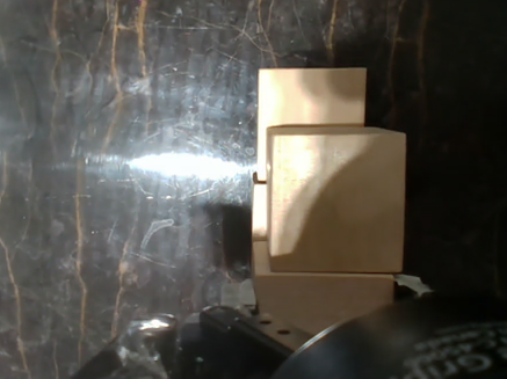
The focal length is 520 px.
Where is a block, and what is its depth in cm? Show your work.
Pixel: (338, 165)
Opposite edges: (268, 198), (404, 200)
Size in the image = sqrt((404 - 268)^2 + (200 - 198)^2) = 136 px
Actual size: about 4.8 cm
Distance = focal length * actual size / size in the image = 520 * 4.8 / 136 = 18.4 cm
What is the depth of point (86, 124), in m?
0.29
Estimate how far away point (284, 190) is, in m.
0.19
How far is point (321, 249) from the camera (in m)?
0.19
